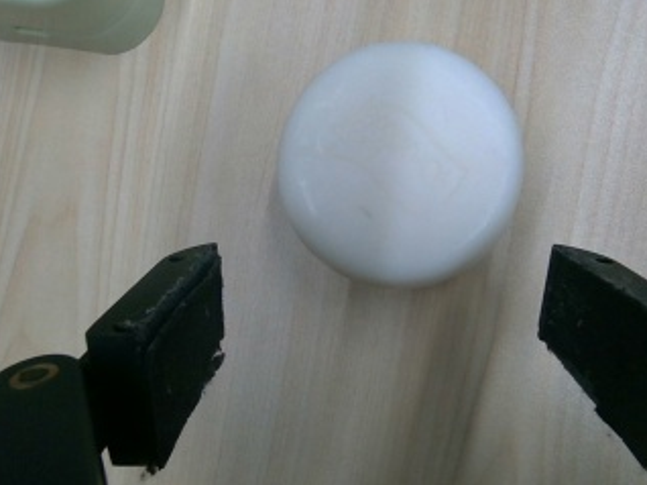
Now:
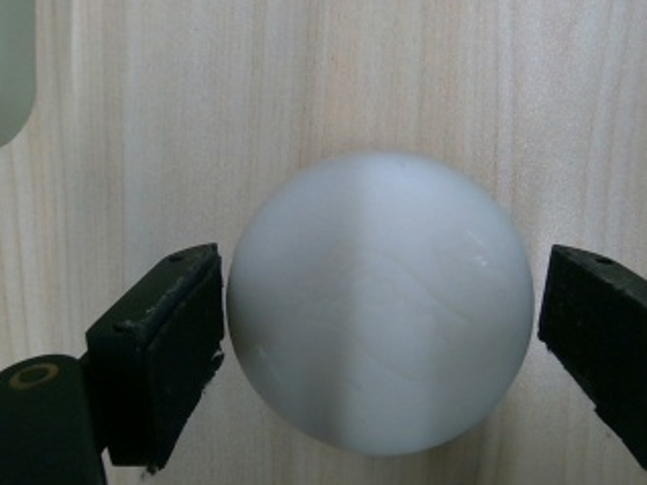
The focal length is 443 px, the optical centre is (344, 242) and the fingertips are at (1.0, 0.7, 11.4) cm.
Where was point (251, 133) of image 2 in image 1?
[317, 53]
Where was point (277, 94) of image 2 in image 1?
[343, 25]
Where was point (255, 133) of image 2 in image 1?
[320, 53]
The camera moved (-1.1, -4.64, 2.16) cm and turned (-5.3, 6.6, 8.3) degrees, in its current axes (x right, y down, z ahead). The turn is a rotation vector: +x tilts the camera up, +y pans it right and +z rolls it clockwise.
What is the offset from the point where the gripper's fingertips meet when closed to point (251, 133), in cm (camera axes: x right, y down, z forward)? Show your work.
In image 1: (317, 53)
Lens distortion: small
With the camera's turn undone = (317, 53) rotated by (5.3, -6.6, -8.3) degrees = (231, 9)
Disparity in y = 9 − 133 = -124 px
Pixels from centre = 9 − 242 = -233 px
Depth = (focal length × move down − pixels from centre × move ahead) ÷ disparity = (443 × (-4.64) − (-233) × 2.16) ÷ (-124) = (-2055.52 − (-503.28)) ÷ (-124) = -1552.24 ÷ (-124) = 12.5 cm
Right of the camera = (x − centre x) × depth ÷ focal length = (251 − 344) × 12.5 ÷ 443 = -2.6 cm
Down from the camera = (y − centre y) × depth ÷ focal length = (133 − 242) × 12.5 ÷ 443 = -3.1 cm
Offset = (right, down, depth) − fingertips = (-2.6, -3.1, 12.5) − (1.0, 0.7, 11.4) = (-3.6, -3.8, 1.1) cm
If I closed now, would that point be between the fingertips? no
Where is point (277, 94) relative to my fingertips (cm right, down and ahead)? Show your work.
In image 1: (343, 25)
Lens distortion: small
With the camera's turn undone = (343, 25) rotated by (5.3, -6.6, -8.3) degrees = (254, -25)
Disparity in y = -25 − 94 = -119 px
Pixels from centre = -25 − 242 = -267 px
Depth = (focal length × move down − pixels from centre × move ahead) ÷ disparity = (443 × (-4.64) − (-267) × 2.16) ÷ (-119) = (-2055.52 − (-576.72)) ÷ (-119) = -1478.8 ÷ (-119) = 12.4 cm
Right of the camera = (x − centre x) × depth ÷ focal length = (277 − 344) × 12.4 ÷ 443 = -1.9 cm
Down from the camera = (y − centre y) × depth ÷ focal length = (94 − 242) × 12.4 ÷ 443 = -4.1 cm
Offset = (right, down, depth) − fingertips = (-1.9, -4.1, 12.4) − (1.0, 0.7, 11.4) = (-2.9, -4.8, 1.0) cm
If I closed now, would that point be between the fingertips? no
